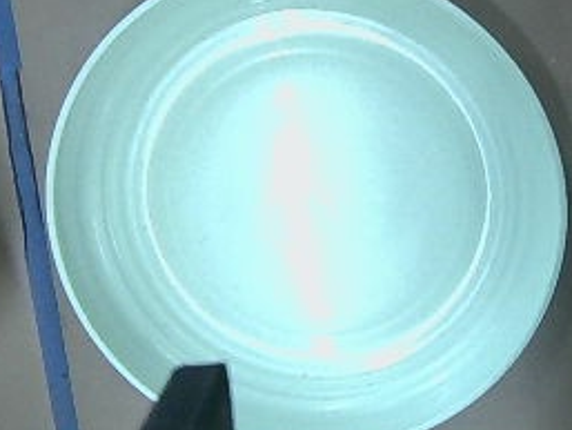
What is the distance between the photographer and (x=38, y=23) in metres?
0.427

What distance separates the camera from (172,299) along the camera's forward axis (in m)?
0.440

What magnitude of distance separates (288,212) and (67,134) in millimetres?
88

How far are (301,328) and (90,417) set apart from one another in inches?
4.13

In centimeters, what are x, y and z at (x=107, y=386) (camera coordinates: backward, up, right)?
(-47.0, -7.2, -7.4)

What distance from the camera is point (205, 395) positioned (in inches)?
5.47

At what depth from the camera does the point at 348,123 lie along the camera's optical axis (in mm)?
409

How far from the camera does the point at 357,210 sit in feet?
1.373

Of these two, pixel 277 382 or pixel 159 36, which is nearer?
pixel 159 36

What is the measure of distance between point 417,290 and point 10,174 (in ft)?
0.564

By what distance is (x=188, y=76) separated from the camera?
0.411m

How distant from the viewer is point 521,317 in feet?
1.325

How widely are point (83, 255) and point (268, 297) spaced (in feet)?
0.242

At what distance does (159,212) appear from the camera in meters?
0.433

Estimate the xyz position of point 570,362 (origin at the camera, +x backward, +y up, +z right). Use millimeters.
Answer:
(-429, -62, 118)

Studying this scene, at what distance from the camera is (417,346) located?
1.400ft

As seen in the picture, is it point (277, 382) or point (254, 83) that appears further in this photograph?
point (277, 382)

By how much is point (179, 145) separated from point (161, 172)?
1.3 centimetres

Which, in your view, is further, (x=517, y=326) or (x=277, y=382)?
(x=277, y=382)

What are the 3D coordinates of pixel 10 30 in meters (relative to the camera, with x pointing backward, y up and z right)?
(-0.429, 0.073, -0.107)

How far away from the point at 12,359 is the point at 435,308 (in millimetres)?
182
